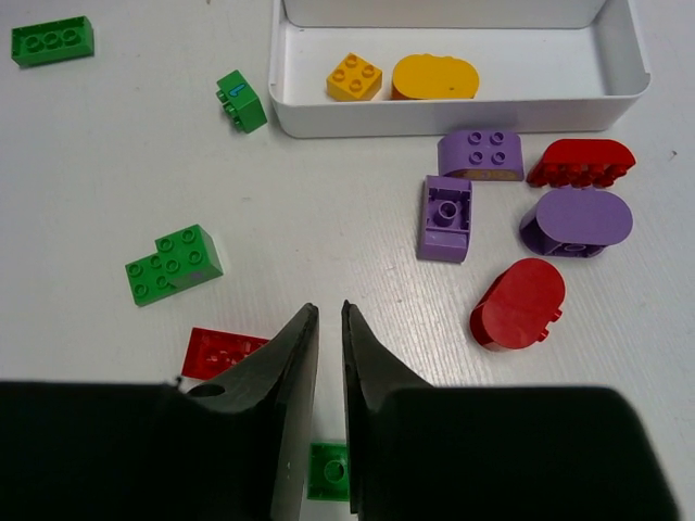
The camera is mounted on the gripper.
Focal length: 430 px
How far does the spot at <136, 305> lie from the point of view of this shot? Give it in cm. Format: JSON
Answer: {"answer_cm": 29.9}
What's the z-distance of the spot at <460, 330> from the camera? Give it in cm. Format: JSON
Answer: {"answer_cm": 29.4}
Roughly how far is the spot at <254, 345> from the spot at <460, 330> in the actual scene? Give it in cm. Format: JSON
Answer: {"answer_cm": 14.0}
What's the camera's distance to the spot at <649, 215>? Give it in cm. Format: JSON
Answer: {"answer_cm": 31.1}
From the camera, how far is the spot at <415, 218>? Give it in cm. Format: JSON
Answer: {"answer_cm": 31.7}
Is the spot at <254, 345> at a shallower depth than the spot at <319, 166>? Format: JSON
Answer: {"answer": true}
